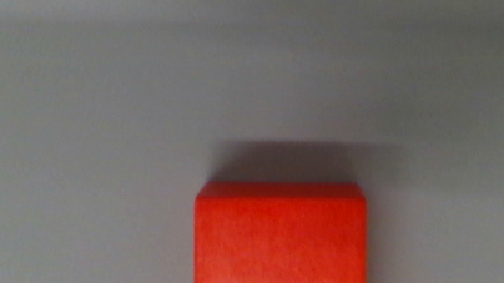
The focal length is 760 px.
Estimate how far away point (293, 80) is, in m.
0.211
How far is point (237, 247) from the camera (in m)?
0.196
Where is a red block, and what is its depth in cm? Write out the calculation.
Location: (280, 246)
Endpoints: (195, 273), (364, 273)
Size in the image = 364 − 195 = 169 px
Real size ≈ 4.4 cm
Depth = focal length × real size / size in the image = 760 × 4.4 / 169 = 19.8 cm
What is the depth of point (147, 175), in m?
0.214
